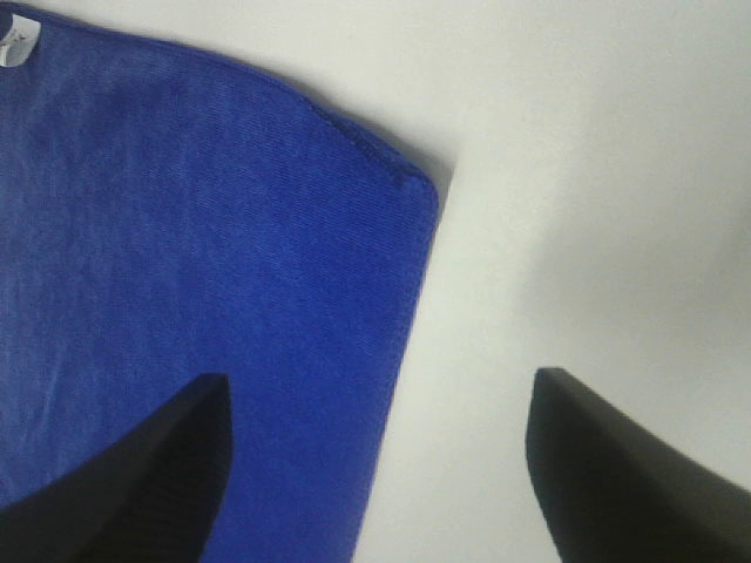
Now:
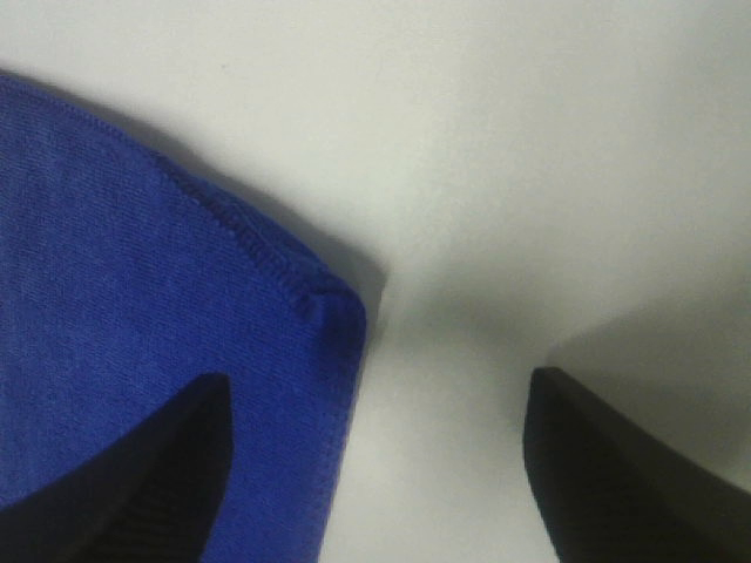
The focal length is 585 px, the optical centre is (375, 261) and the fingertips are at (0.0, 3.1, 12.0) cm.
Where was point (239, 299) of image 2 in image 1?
[351, 196]
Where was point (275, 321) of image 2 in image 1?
[375, 209]
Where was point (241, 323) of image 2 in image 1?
[351, 212]
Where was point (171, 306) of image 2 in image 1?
[304, 204]
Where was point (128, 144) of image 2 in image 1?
[283, 90]
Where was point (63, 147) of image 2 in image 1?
[236, 97]
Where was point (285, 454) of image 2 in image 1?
[378, 303]
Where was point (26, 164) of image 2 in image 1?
[208, 111]
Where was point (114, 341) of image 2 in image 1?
[262, 232]
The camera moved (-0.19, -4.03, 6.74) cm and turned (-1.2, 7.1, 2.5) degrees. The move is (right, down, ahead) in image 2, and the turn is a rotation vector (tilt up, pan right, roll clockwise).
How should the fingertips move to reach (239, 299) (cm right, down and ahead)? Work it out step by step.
Same point in image 1: (351, 196)
Lens distortion: small
Without the rotation = (351, 196) rotated by (1.2, -7.1, -2.5) degrees = (274, 185)
Shift in y = 185 − 299 = -114 px
Pixels from centre = 185 − 261 = -76 px
Depth = (focal length × move down − pixels from centre × move ahead) ÷ shift = (585 × (-4.03) − (-76) × 6.74) ÷ (-114) = (-2357.55 − (-512.24)) ÷ (-114) = -1845.31 ÷ (-114) = 16.2 cm
Right of the camera = (x − centre x) × depth ÷ focal length = (239 − 375) × 16.2 ÷ 585 = -3.8 cm
Down from the camera = (y − centre y) × depth ÷ focal length = (299 − 261) × 16.2 ÷ 585 = 1.1 cm
Offset = (right, down, depth) − fingertips = (-3.8, 1.1, 16.2) − (0.0, 3.1, 12.0) = (-3.8, -2.0, 4.2) cm
If I closed now, would that point be between the fingertips? no
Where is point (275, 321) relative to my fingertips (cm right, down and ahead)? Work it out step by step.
Same point in image 1: (375, 209)
Lens distortion: small
Without the rotation = (375, 209) rotated by (1.2, -7.1, -2.5) degrees = (300, 198)
Shift in y = 198 − 321 = -123 px
Pixels from centre = 198 − 261 = -63 px
Depth = (focal length × move down − pixels from centre × move ahead) ÷ shift = (585 × (-4.03) − (-63) × 6.74) ÷ (-123) = (-2357.55 − (-424.62)) ÷ (-123) = -1932.93 ÷ (-123) = 15.7 cm
Right of the camera = (x − centre x) × depth ÷ focal length = (275 − 375) × 15.7 ÷ 585 = -2.7 cm
Down from the camera = (y − centre y) × depth ÷ focal length = (321 − 261) × 15.7 ÷ 585 = 1.6 cm
Offset = (right, down, depth) − fingertips = (-2.7, 1.6, 15.7) − (0.0, 3.1, 12.0) = (-2.7, -1.5, 3.7) cm
If I closed now, would that point be between the fingertips? no
